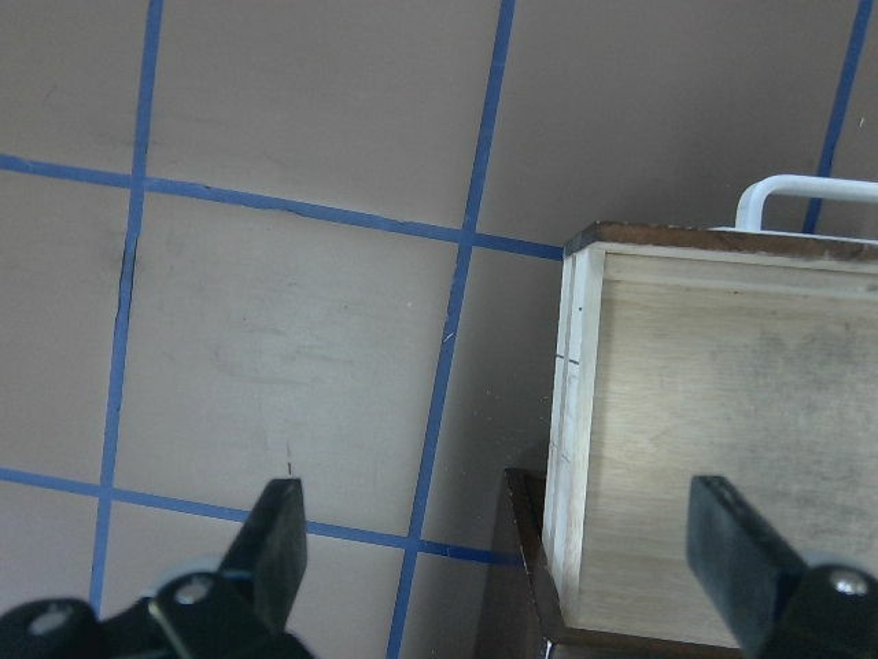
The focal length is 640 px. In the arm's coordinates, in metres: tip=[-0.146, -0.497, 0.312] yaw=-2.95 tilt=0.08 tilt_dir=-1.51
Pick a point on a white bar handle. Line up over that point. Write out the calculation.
White bar handle: pixel (785, 184)
Spot straight below the gripper: (471, 325)
Error right in the picture: about 0.177 m
Error up in the picture: about 0.090 m
Picture right, in the arm's axes = (cos(yaw), sin(yaw)) = (cos(-2.95), sin(-2.95)) = (-0.982, -0.190)
Picture up, in the arm's axes = (-sin(yaw), cos(yaw)) = (0.190, -0.982)
Move = error right * picture right + error up * picture up = 0.177 * (-0.982, -0.190) + 0.090 * (0.190, -0.982) = (-0.157, -0.122) m
Goal = tip + move = (-0.146, -0.497) + (-0.157, -0.122) = (-0.303, -0.619) m
Length of the move = sqrt((-0.157)^2 + (-0.122)^2) = 0.199 m
Lined up before the move (within 0.02 m)? 0.199 >= 0.02, so no
